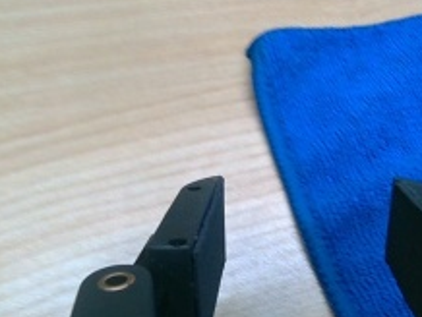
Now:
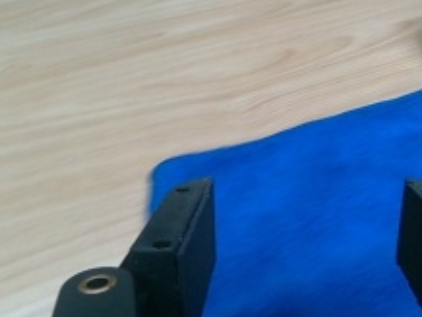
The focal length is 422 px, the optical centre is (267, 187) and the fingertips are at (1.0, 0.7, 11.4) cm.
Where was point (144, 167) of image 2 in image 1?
[238, 40]
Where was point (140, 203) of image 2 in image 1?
[240, 74]
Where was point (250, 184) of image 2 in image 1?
[357, 69]
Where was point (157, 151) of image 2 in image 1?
[250, 27]
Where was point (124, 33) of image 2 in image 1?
out of view
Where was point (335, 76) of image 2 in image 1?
out of view
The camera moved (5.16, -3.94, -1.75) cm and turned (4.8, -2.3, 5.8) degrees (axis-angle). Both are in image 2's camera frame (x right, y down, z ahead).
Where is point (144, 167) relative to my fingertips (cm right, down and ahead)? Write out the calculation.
Match in image 1: (238, 40)
Lens distortion: small
Corrected for the turn = (238, 40) rotated by (-4.8, 2.3, -5.8) degrees = (243, 82)
Parallax in x = 243 - 144 = 99 px
Pixels from centre = 243 - 267 = -24 px
Depth = (focal length · move right - pixels from centre · move ahead) / parallax = (422 · 5.16 - (-24) · (-1.75)) / 99 = (2177.52 - 42) / 99 = 2135.52 / 99 = 21.6 cm
Right of the camera = (x - centre x) · depth / focal length = (144 - 267) · 21.6 / 422 = -6.3 cm
Down from the camera = (y - centre y) · depth / focal length = (167 - 187) · 21.6 / 422 = -1.0 cm
Offset = (right, down, depth) - fingertips = (-6.3, -1.0, 21.6) - (1.0, 0.7, 11.4) = (-7.3, -1.7, 10.2) cm
Would the fingertips close on that exact spot? no
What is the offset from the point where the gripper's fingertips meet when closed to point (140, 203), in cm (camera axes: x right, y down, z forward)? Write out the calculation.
Match in image 1: (240, 74)
Lens distortion: small
Corrected for the turn = (240, 74) rotated by (-4.8, 2.3, -5.8) degrees = (248, 114)
Parallax in x = 248 - 140 = 108 px
Pixels from centre = 248 - 267 = -19 px
Depth = (focal length · move right - pixels from centre · move ahead) / parallax = (422 · 5.16 - (-19) · (-1.75)) / 108 = (2177.52 - 33.25) / 108 = 2144.27 / 108 = 19.9 cm
Right of the camera = (x - centre x) · depth / focal length = (140 - 267) · 19.9 / 422 = -6.0 cm
Down from the camera = (y - centre y) · depth / focal length = (203 - 187) · 19.9 / 422 = 0.8 cm
Offset = (right, down, depth) - fingertips = (-6.0, 0.8, 19.9) - (1.0, 0.7, 11.4) = (-7.0, 0.1, 8.5) cm
Would the fingertips close on that exact spot? no
